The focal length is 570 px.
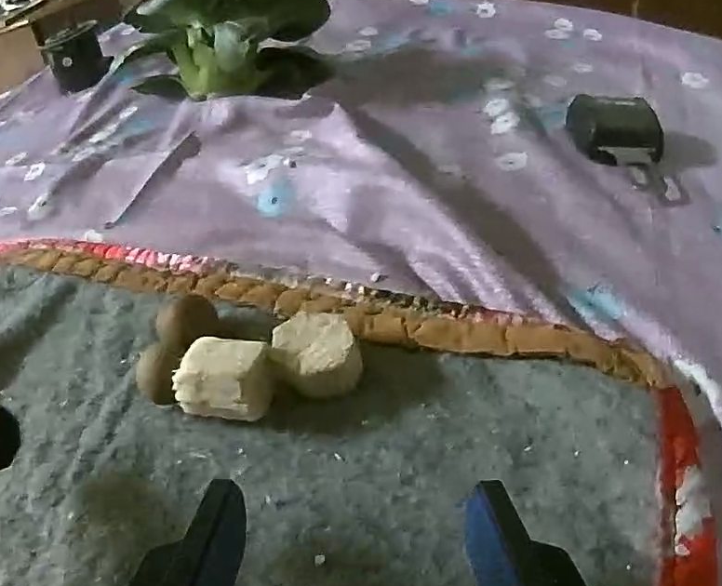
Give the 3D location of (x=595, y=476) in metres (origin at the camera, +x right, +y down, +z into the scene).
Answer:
(0.072, 0.054, 0.157)

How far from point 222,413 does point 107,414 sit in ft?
0.178

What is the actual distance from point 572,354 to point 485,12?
44.5 cm

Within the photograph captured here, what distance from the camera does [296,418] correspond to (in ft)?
0.624

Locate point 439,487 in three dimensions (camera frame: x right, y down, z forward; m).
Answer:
(0.024, 0.058, 0.165)

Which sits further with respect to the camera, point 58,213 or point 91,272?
point 58,213

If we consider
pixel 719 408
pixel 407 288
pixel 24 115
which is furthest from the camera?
pixel 24 115

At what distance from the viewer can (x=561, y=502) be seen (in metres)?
0.155

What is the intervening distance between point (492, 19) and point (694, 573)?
50.3cm

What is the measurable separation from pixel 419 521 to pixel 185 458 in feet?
0.270

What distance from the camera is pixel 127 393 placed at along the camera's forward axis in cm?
20.7

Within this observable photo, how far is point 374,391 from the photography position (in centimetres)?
19.4

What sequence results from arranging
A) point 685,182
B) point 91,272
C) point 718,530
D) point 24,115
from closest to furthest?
point 718,530
point 91,272
point 685,182
point 24,115

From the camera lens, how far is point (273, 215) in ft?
0.929

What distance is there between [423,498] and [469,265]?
0.327ft

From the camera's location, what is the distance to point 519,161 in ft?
0.993

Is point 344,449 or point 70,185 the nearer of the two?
point 344,449

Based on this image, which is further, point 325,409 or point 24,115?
point 24,115

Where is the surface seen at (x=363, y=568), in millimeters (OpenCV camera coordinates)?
(1, 78, 150)

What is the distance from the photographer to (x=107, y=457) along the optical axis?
0.187 meters

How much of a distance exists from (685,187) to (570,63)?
18.2 centimetres

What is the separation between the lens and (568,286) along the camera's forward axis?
22.9 centimetres

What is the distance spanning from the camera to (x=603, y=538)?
5.66 inches
